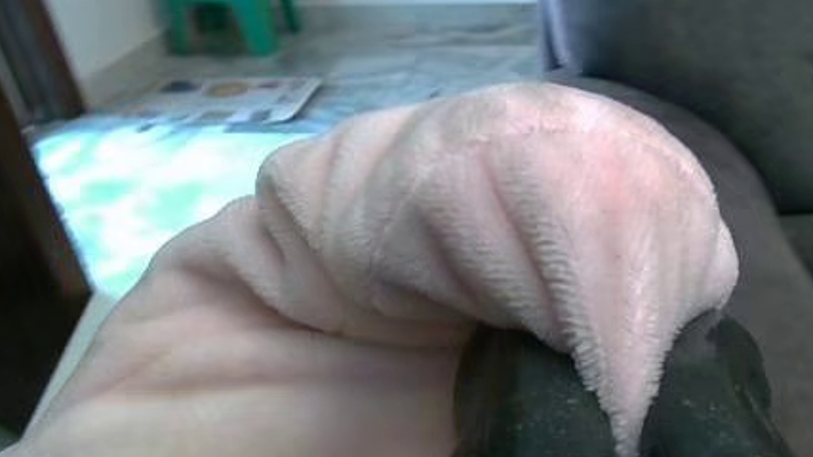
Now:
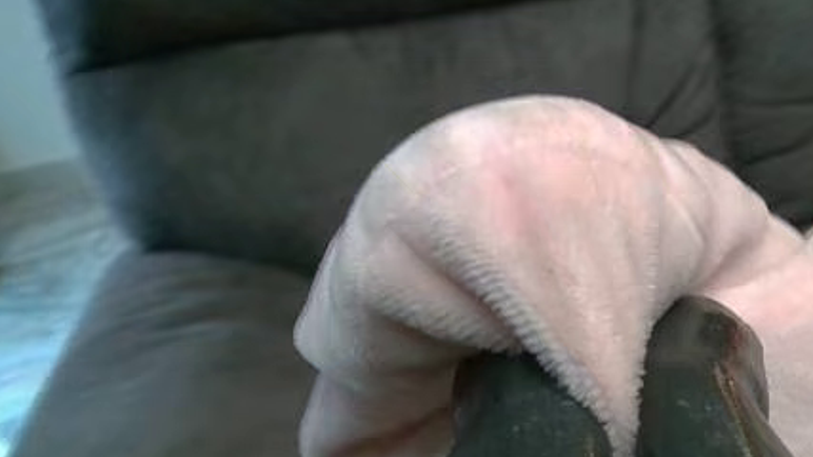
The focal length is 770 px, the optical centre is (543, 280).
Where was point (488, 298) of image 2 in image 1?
moved
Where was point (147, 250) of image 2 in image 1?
[583, 74]
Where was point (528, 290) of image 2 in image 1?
moved
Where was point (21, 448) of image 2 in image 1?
hidden
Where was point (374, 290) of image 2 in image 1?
moved
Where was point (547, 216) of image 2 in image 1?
moved
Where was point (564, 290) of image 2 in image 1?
moved
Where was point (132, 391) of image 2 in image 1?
hidden
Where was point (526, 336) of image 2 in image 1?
moved
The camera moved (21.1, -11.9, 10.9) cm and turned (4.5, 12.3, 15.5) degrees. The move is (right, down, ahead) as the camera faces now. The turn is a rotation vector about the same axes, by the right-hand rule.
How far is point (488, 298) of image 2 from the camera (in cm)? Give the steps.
Same point in image 1: it moved, so can't triangulate
Depth by eye ≈ 7.2 cm
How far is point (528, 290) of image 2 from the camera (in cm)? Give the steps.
Same point in image 1: it moved, so can't triangulate
Depth by eye ≈ 7.1 cm
